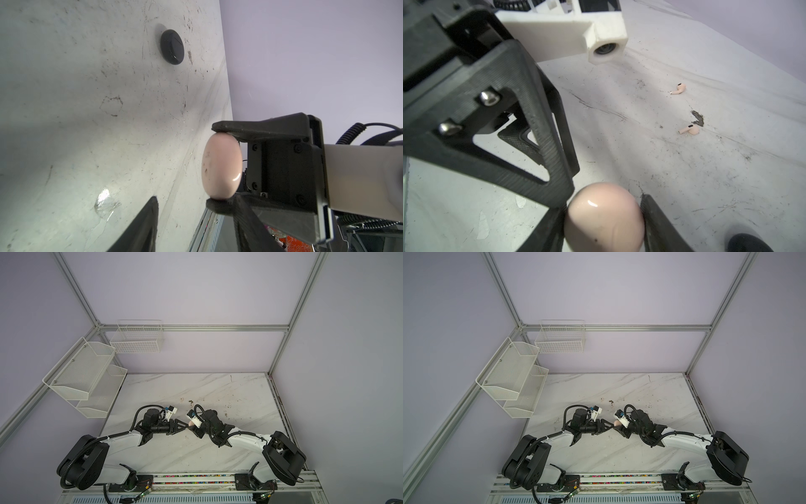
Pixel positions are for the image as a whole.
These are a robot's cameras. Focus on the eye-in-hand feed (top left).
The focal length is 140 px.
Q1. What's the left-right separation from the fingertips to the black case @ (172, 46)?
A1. Left by 4.0 cm.

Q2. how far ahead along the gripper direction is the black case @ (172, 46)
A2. About 18.4 cm.

